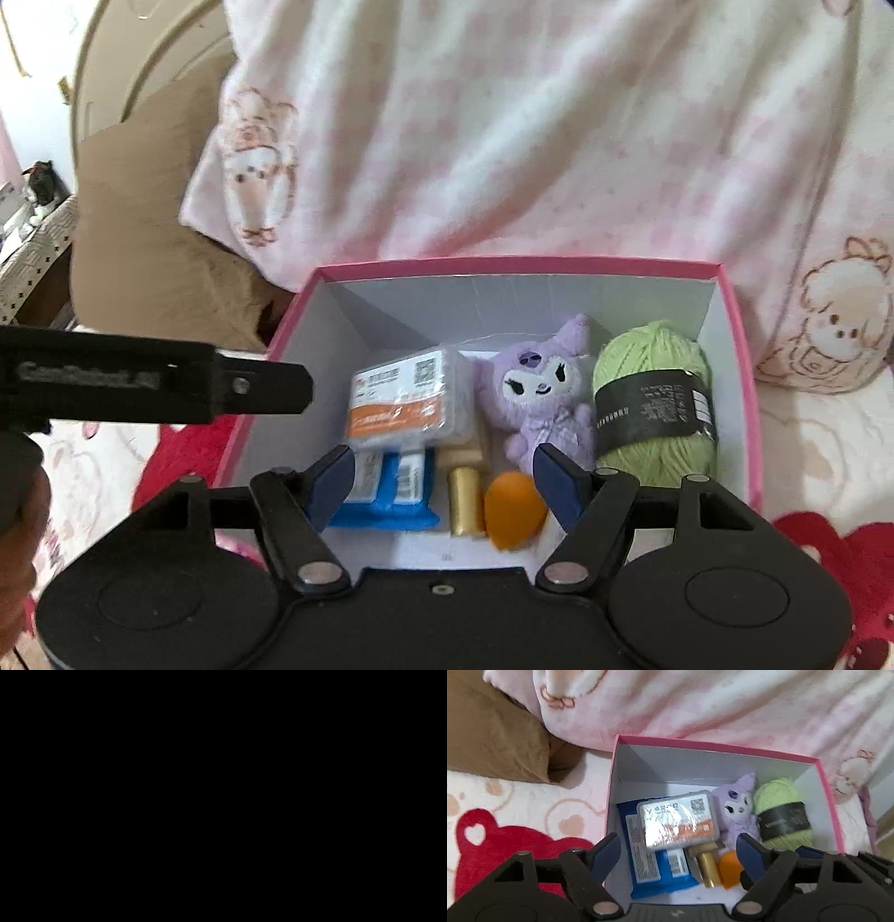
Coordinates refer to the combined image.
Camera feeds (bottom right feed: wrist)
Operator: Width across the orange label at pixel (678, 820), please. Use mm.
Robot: 60 mm
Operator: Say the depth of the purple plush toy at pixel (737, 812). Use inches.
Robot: 12.4 in
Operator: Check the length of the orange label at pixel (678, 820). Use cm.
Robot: 8.7 cm
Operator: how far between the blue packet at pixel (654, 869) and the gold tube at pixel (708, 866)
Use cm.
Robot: 6.8 cm
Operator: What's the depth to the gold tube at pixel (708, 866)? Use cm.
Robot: 29.3 cm
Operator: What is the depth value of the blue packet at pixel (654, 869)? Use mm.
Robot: 284 mm
